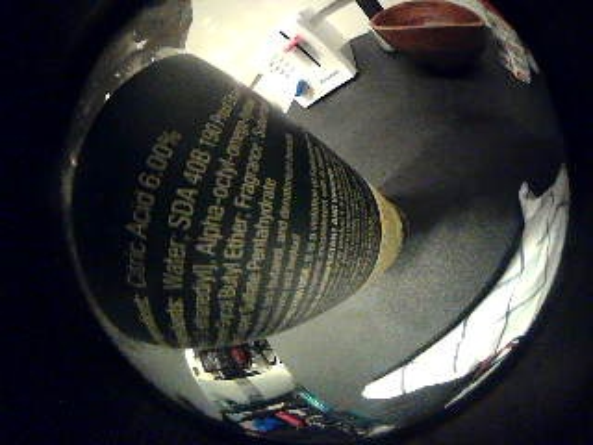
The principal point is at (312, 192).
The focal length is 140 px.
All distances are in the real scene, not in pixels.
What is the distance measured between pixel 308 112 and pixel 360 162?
0.239 meters

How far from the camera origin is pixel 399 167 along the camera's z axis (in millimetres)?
146

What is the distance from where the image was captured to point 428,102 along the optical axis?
131 millimetres

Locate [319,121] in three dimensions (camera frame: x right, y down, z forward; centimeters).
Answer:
(0.7, -14.8, 29.2)

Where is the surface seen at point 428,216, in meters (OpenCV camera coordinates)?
(0.108, 0.027, 0.109)

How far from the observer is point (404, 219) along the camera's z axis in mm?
124

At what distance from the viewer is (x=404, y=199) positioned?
0.430ft

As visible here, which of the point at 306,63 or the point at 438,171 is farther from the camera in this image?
the point at 306,63

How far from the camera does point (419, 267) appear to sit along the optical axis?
10.0 cm

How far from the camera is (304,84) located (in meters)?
0.253

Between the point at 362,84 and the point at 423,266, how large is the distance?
311 millimetres

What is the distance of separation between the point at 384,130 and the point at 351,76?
158 millimetres

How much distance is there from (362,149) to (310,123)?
0.181 m

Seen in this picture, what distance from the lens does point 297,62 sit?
0.682 feet

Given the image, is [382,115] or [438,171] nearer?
[438,171]

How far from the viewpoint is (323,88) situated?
265 millimetres

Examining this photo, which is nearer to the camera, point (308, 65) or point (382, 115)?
point (382, 115)

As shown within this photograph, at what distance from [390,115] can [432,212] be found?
14.3cm

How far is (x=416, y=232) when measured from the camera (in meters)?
0.113

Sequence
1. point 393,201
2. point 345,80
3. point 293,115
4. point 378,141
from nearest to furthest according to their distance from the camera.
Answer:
point 393,201 → point 378,141 → point 345,80 → point 293,115

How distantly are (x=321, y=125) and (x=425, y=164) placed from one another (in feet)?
0.723

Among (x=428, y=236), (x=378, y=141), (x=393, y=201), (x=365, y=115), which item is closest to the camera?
(x=428, y=236)

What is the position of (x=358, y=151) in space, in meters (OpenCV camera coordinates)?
(0.062, -0.054, 0.195)
